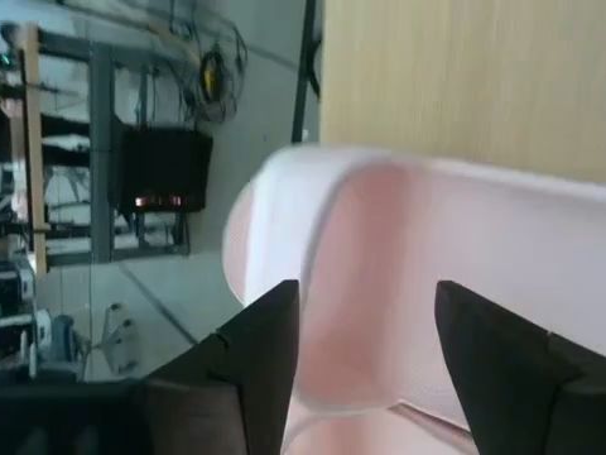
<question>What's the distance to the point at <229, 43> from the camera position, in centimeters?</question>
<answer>214.4 centimeters.</answer>
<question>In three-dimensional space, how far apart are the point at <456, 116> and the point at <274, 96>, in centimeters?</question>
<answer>183.0 centimeters.</answer>
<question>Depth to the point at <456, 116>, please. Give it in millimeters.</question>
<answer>153 millimeters.</answer>
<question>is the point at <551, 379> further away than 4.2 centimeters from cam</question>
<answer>Yes.</answer>
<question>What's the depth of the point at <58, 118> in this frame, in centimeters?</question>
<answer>219.7 centimeters.</answer>
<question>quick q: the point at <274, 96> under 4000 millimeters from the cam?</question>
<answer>Yes.</answer>
